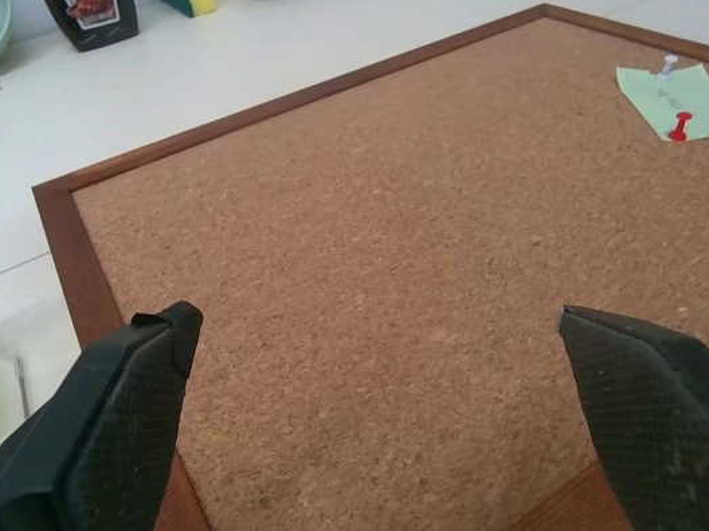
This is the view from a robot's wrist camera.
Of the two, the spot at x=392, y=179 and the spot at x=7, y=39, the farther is the spot at x=7, y=39.
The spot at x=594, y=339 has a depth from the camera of 3.7 inches.
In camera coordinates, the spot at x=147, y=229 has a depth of 9.9 inches.
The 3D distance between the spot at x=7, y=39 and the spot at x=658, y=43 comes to 21.3 inches.
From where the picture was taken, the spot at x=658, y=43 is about 13.7 inches away.
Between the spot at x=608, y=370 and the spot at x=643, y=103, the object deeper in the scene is the spot at x=643, y=103.
